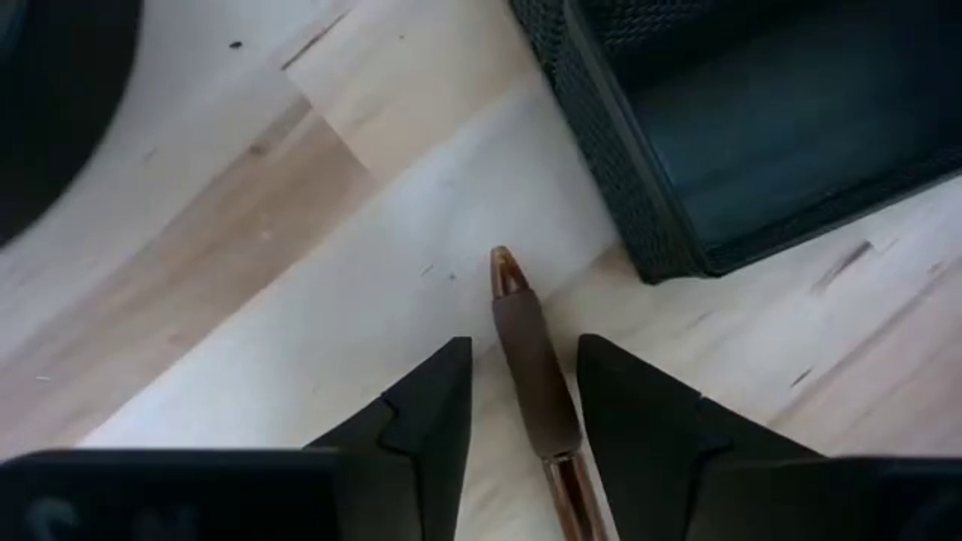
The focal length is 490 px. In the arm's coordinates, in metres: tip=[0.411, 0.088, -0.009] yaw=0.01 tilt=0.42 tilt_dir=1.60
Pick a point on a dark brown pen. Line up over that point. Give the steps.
Dark brown pen: pixel (517, 338)
Where the gripper would land: (529, 359)
Error right in the picture ≈ -0.003 m
Error up in the picture ≈ 0.005 m
Picture right, in the arm's axes = (cos(yaw), sin(yaw)) = (cos(0.01), sin(0.01)) = (1.000, 0.010)
Picture up, in the arm's axes = (-sin(yaw), cos(yaw)) = (-0.010, 1.000)
Move = error right × picture right + error up × picture up = -0.003 × (1.000, 0.010) + 0.005 × (-0.010, 1.000) = (-0.003, 0.005) m
Goal = tip + move = (0.411, 0.088) + (-0.003, 0.005) = (0.408, 0.093) m
Length of the move = √((-0.003)² + 0.005²) = 0.006 m
Lined up before moving (within 0.02 m)? 0.006 < 0.02, so yes
